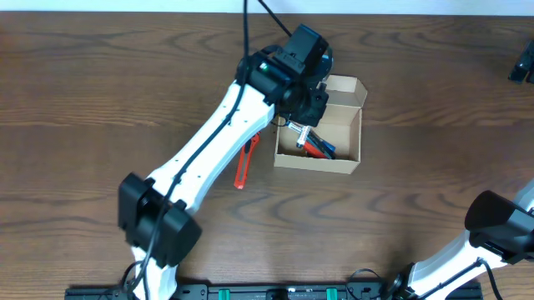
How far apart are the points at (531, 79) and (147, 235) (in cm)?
59.9
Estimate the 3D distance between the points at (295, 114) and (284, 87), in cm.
16.5
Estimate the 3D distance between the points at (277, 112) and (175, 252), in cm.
22.9
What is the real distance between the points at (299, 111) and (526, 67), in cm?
35.8
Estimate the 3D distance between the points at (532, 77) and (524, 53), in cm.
4.6
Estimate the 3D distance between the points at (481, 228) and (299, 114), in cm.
32.3
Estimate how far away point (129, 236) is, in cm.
50.5
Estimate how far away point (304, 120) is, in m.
0.667
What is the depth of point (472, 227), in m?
0.514
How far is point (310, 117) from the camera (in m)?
0.663
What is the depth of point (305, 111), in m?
0.661
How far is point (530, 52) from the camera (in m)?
0.592
